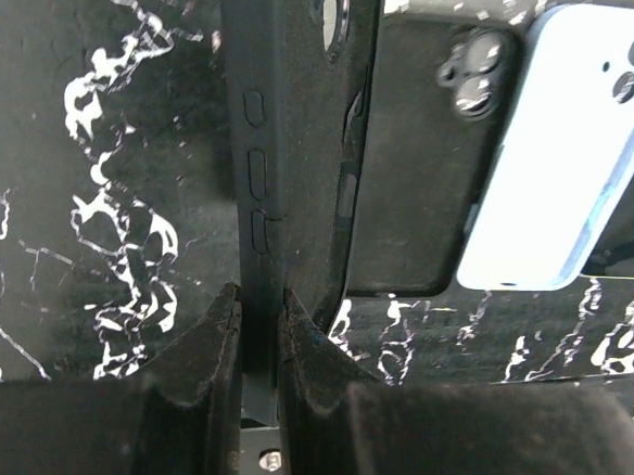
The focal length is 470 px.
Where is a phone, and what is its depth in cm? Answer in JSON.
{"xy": [612, 53], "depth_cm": 21.8}
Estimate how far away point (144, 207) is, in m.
0.24
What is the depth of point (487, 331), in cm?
30.9
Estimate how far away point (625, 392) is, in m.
0.36
